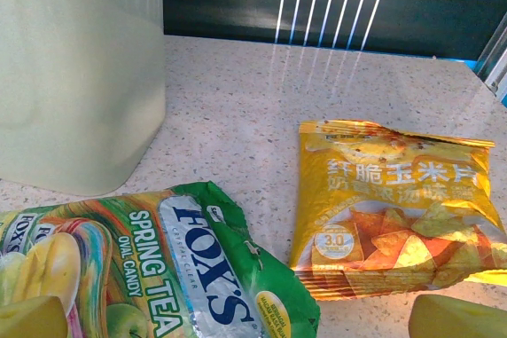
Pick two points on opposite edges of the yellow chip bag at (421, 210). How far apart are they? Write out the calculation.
True size ≈ 11.5 cm
Endpoints: (296, 210), (495, 210)
Size in pixels = 495 - 296 = 199 px
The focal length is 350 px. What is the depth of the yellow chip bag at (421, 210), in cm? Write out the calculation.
Depth = focal length · true size / size in pixels = 350 · 11.5 / 199 = 20.2 cm
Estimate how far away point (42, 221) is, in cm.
17.4
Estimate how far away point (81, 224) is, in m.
0.17
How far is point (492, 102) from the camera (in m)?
0.35
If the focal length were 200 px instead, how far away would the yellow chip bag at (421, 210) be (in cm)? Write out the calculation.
Depth = focal length · true size / size in pixels = 200 · 11.5 / 199 = 11.6 cm
